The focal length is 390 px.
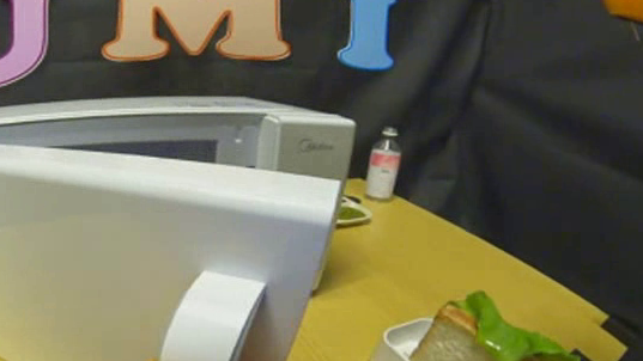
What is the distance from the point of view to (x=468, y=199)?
0.938 m

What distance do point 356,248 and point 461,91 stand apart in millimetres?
560

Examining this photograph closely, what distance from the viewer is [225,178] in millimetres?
124

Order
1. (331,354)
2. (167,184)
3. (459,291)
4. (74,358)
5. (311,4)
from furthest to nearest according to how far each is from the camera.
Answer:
(311,4), (459,291), (331,354), (74,358), (167,184)

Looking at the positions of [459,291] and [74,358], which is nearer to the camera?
[74,358]

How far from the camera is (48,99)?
53.8cm

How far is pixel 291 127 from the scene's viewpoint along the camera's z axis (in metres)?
0.303

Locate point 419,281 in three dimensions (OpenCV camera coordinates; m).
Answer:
(0.142, 0.149, 0.501)

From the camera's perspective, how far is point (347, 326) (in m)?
0.379

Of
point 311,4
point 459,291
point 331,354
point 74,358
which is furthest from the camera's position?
point 311,4

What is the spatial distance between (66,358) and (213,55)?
64.9cm

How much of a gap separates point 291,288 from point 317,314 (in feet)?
0.965

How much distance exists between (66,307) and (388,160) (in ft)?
2.210

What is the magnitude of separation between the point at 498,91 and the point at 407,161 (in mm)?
352

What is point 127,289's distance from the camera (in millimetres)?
131

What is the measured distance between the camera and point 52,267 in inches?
5.15

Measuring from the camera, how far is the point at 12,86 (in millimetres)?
494

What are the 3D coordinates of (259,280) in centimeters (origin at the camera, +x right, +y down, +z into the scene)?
(-2.0, 3.8, 12.3)

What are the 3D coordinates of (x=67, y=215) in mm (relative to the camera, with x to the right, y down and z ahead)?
(-93, 13, 118)

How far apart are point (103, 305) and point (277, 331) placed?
0.256ft

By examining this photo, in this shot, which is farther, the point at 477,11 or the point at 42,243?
the point at 477,11

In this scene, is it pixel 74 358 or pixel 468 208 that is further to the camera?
pixel 468 208

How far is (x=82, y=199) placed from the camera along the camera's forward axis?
115 mm
